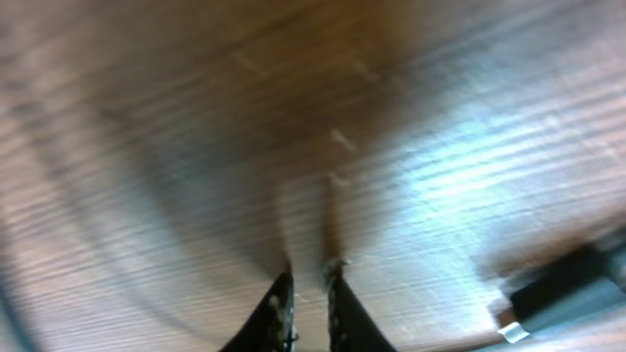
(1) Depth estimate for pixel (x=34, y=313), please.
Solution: approximately 12.9 centimeters
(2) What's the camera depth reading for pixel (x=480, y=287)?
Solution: approximately 9.3 centimeters
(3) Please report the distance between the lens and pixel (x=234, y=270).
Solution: approximately 9.7 centimeters
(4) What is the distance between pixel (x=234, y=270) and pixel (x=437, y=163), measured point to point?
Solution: approximately 6.7 centimeters
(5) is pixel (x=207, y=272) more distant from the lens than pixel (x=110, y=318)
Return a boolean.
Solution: false
